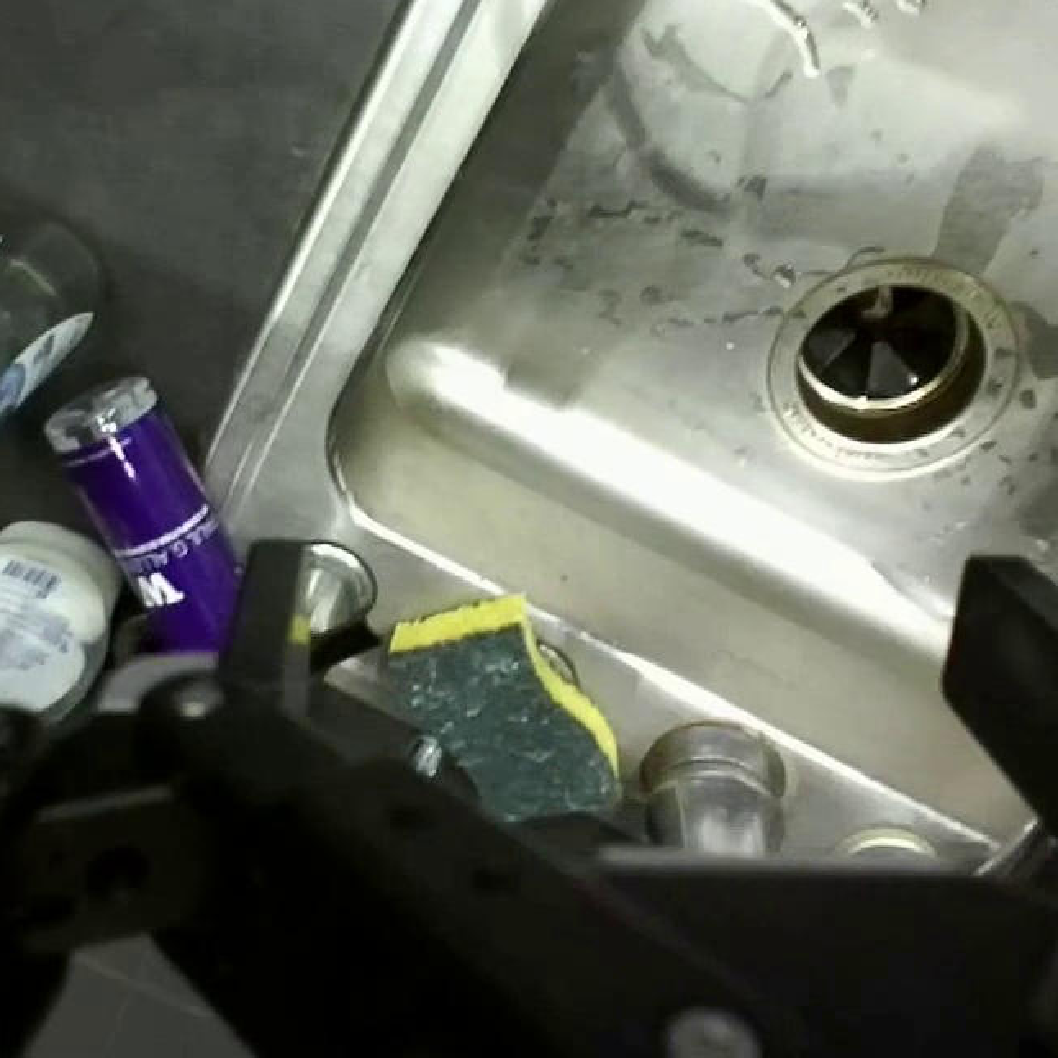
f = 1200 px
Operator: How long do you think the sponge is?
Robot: It measures roughly 11.1cm.
